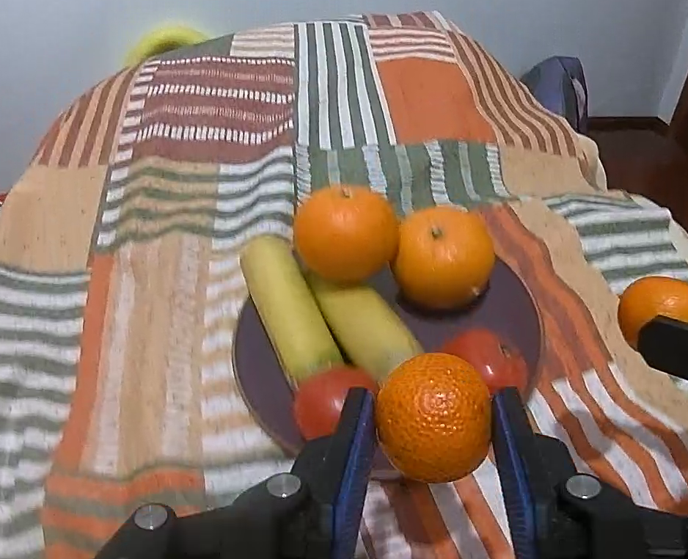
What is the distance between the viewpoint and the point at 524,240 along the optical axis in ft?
1.11

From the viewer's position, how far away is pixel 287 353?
0.831 feet

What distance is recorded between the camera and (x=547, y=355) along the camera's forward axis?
26.3 centimetres

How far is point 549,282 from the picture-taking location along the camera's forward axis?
0.30 metres

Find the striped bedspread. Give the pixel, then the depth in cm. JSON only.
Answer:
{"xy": [155, 269], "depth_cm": 32.7}

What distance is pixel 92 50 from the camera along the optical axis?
1017 millimetres

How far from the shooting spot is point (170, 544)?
0.216ft

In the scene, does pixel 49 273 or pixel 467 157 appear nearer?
pixel 49 273

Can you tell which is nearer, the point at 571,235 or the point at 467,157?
the point at 571,235

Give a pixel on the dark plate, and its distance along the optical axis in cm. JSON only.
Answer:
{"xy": [527, 320], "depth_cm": 26.8}

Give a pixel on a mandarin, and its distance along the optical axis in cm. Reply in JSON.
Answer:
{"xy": [433, 417], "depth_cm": 10.9}

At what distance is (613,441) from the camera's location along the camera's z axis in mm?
212

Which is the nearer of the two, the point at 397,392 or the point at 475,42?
the point at 397,392

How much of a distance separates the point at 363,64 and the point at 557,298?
1.339ft

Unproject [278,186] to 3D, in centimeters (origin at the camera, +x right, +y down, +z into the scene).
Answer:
(-5.9, -8.0, 38.8)

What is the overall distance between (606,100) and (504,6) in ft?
2.47

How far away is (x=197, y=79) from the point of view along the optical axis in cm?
47.3

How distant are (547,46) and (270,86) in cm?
137.7

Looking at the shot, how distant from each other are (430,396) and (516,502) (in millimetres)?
40

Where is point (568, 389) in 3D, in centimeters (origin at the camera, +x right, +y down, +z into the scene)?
(13.6, 6.9, 24.7)
